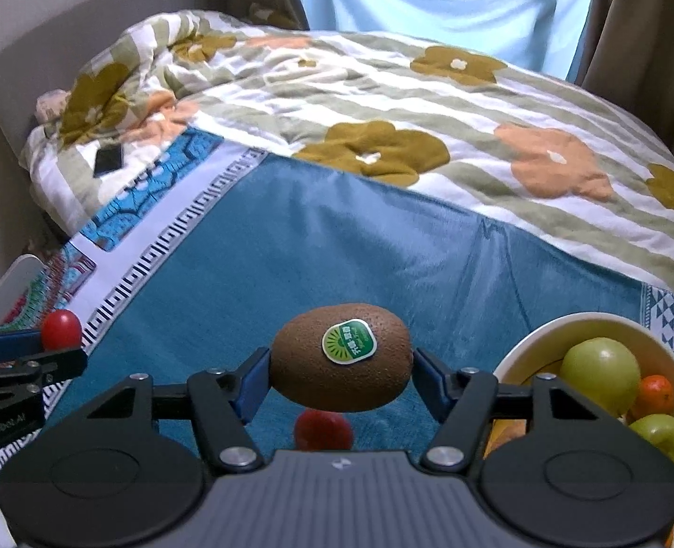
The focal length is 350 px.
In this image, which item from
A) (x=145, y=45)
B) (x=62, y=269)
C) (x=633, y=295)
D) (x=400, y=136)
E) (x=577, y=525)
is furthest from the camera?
(x=145, y=45)

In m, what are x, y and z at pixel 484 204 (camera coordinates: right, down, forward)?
(0.257, -0.121, 0.568)

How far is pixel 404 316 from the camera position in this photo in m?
0.235

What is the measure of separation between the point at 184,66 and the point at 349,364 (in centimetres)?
113.7

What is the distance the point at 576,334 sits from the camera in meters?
0.185

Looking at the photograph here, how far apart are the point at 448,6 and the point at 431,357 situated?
1.499 meters

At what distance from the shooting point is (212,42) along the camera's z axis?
1.005 m

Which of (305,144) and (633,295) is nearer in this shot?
(633,295)

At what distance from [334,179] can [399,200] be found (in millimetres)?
65

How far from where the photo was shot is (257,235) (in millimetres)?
284

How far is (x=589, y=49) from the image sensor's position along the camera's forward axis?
82.8 centimetres

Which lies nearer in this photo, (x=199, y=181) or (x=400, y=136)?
(x=199, y=181)

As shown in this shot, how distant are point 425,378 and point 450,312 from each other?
128 mm

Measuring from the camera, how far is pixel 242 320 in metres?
0.240

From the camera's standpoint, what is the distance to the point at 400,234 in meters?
0.276

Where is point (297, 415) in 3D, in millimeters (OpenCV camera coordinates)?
(-24, 85, 200)

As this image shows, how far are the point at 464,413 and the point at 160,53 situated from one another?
120.7 centimetres

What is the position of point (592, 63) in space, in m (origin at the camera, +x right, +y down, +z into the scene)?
(0.919, -0.759, 0.836)

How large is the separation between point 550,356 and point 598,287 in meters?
0.106

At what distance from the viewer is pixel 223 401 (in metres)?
0.080

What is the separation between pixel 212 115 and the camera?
806 millimetres

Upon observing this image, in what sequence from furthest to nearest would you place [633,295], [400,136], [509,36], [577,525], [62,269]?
[509,36] > [400,136] > [62,269] > [633,295] > [577,525]
